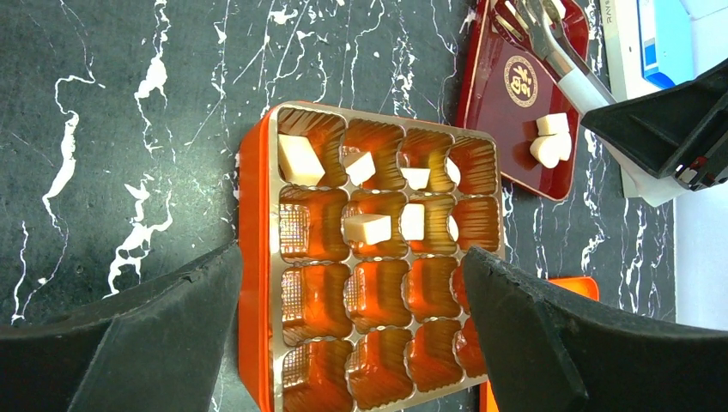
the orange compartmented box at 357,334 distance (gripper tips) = 81 mm
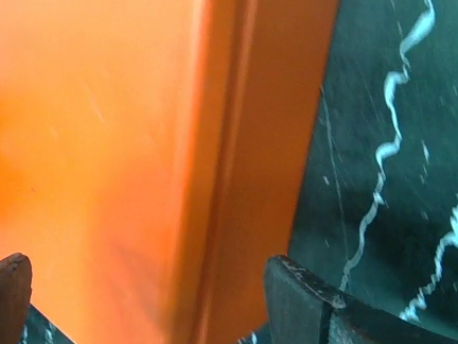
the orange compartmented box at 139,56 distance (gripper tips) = 65 mm
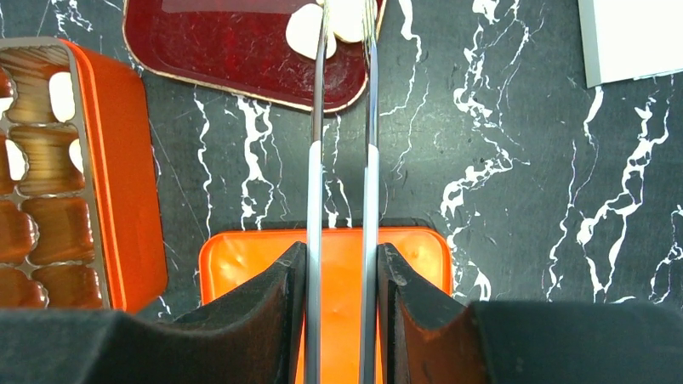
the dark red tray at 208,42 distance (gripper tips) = 203 mm
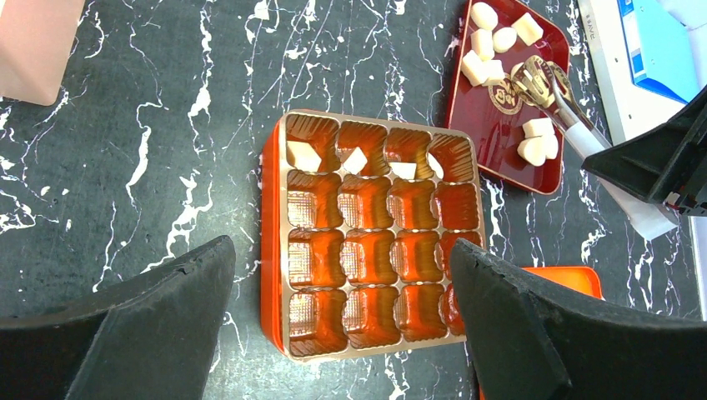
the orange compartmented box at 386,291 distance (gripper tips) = 153 mm
